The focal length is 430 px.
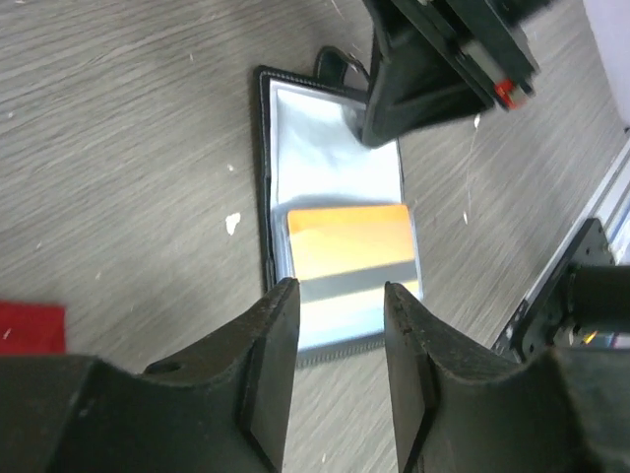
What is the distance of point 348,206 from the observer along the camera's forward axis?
239mm

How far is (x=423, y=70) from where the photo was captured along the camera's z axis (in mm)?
202

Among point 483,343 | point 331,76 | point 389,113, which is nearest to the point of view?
point 389,113

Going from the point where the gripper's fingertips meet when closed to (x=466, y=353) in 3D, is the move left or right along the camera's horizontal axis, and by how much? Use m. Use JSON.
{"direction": "right", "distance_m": 0.020}

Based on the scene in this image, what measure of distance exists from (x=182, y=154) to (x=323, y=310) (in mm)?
104

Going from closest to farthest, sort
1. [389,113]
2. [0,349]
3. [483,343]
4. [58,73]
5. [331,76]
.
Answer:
[0,349] → [58,73] → [389,113] → [331,76] → [483,343]

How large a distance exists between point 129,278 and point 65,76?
0.09 metres

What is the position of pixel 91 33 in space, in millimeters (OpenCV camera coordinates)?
(-95, -86, 187)

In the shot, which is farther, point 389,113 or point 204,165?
point 389,113

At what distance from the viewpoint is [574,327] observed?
1.197ft

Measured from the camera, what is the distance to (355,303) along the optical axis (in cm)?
23.4

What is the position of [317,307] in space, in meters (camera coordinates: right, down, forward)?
(0.002, 0.037, 0.221)

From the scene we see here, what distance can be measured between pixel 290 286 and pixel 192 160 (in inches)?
3.90

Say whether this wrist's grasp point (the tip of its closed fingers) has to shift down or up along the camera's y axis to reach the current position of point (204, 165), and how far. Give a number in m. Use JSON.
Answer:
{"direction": "up", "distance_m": 0.053}

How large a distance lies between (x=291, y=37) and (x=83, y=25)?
0.10 m

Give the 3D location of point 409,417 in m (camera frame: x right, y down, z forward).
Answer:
(0.020, 0.038, 0.087)

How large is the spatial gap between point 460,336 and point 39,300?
0.16 m

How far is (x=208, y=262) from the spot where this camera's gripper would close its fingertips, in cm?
8.2

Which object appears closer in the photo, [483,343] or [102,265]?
[102,265]

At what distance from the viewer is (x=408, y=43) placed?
7.27 inches

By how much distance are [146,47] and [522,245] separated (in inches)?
12.38

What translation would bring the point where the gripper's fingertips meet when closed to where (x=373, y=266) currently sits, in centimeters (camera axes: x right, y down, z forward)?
(2.5, -0.2, 9.2)

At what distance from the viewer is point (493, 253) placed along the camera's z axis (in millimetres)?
332

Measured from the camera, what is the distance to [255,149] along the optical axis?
0.736 ft

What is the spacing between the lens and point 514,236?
35.0cm

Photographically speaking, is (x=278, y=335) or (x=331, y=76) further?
(x=331, y=76)

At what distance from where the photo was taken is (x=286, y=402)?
12.2cm
